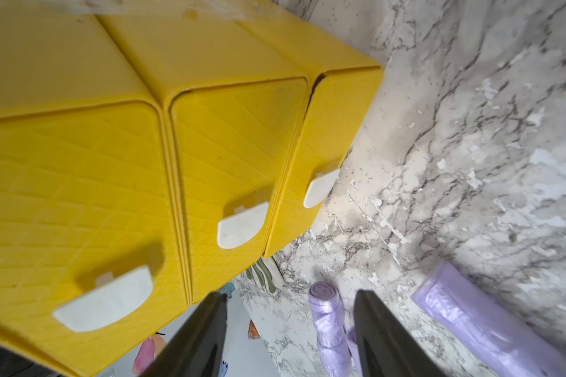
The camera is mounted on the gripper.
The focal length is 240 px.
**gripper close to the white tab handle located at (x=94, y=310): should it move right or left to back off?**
Right

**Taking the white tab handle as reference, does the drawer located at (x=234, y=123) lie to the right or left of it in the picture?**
Right

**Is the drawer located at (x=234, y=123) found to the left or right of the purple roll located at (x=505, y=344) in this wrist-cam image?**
Left

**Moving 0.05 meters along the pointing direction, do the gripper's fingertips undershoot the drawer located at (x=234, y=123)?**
No

